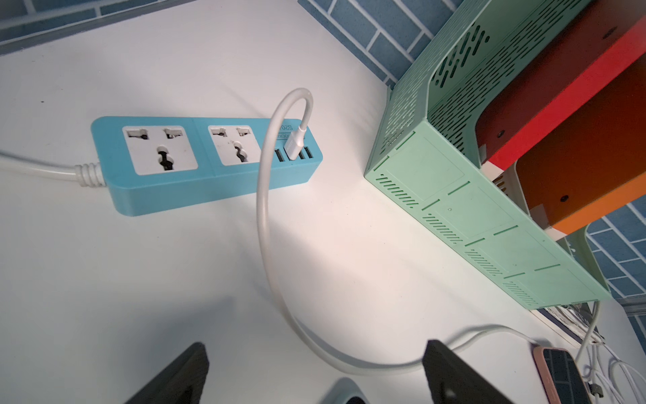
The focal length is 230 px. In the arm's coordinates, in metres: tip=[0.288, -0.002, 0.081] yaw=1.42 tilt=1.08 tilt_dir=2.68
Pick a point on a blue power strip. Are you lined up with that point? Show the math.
Blue power strip: pixel (195, 189)
Spot straight below the gripper: (262, 348)
Offset right in the image ≈ -0.062 m
Offset up in the image ≈ 0.089 m
Image right, in the arm's axes = (cos(yaw), sin(yaw)) = (cos(1.42), sin(1.42)) = (0.150, 0.989)
Image up, in the arm's axes = (-sin(yaw), cos(yaw)) = (-0.989, 0.150)
Move = offset right · image right + offset up · image up = -0.062 · (0.150, 0.989) + 0.089 · (-0.989, 0.150) = (-0.097, -0.048) m
New position = tip + move = (0.288, -0.002) + (-0.097, -0.048) = (0.191, -0.050) m
Length of the move = √((-0.097)² + (-0.048)²) = 0.108 m
Lined up (within 0.02 m)? 0.108 ≥ 0.02, so no
